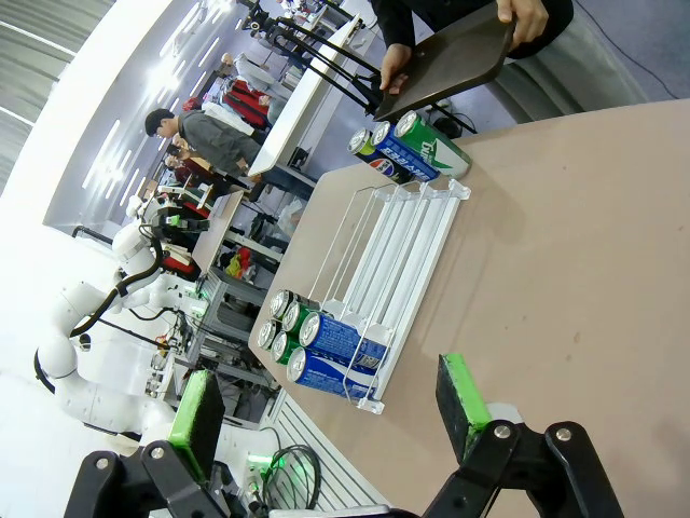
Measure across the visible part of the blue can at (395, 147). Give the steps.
Physical size ≈ 13.8 cm
Edges: (375, 127), (428, 180)
Size in the image = √((428 - 375)² + (180 - 127)²) = 75 px
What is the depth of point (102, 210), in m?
4.11
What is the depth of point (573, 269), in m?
0.39
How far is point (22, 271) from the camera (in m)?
2.66
